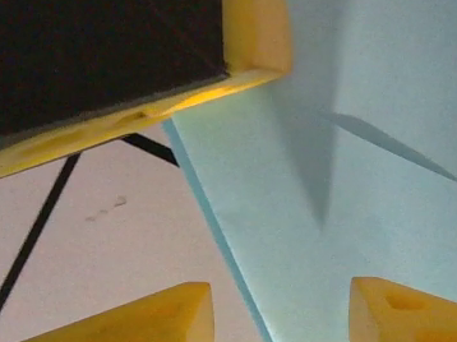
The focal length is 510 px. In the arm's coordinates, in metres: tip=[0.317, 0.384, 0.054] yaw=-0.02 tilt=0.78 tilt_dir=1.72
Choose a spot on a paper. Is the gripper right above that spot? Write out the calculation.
Paper: at (409, 40)
Spot straight below the gripper: (304, 298)
Offset right in the image ≈ 0.033 m
Offset up in the image ≈ 0.070 m
Image right, in the arm's axes = (cos(yaw), sin(yaw)) = (cos(-0.02), sin(-0.02)) = (1.000, -0.020)
Image up, in the arm's axes = (-sin(yaw), cos(yaw)) = (0.020, 1.000)
Move = offset right × image right + offset up × image up = 0.033 × (1.000, -0.020) + 0.070 × (0.020, 1.000) = (0.034, 0.069) m
New position = tip + move = (0.317, 0.384) + (0.034, 0.069) = (0.351, 0.453) m
Length of the move = √(0.034² + 0.069²) = 0.077 m
Lined up (within 0.02 m)? 0.077 ≥ 0.02, so no
